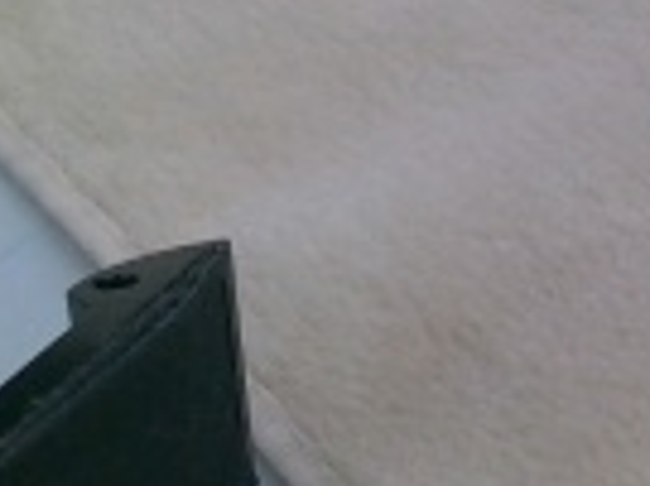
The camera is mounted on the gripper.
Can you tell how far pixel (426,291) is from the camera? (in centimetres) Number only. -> 17.8
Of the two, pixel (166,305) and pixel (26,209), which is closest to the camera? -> pixel (166,305)
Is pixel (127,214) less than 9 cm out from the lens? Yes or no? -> no
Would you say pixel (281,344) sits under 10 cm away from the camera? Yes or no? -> no
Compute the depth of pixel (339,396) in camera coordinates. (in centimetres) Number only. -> 17.0
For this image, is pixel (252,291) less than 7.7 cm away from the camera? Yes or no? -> no
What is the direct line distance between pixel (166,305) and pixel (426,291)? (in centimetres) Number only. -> 9.4
